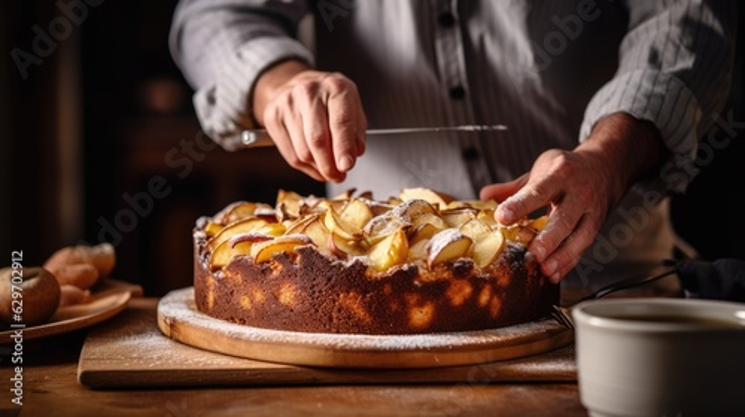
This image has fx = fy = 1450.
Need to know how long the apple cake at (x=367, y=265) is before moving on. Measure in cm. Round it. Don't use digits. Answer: twenty-six centimetres
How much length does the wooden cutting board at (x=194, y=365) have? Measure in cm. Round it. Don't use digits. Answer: thirty-four centimetres
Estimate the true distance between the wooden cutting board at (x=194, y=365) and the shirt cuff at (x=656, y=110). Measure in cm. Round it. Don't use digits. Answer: forty-eight centimetres
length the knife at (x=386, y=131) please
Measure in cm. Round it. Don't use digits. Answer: twenty-four centimetres
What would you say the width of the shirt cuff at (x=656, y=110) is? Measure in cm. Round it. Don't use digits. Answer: ten centimetres
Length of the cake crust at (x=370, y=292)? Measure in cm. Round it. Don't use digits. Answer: twenty-six centimetres
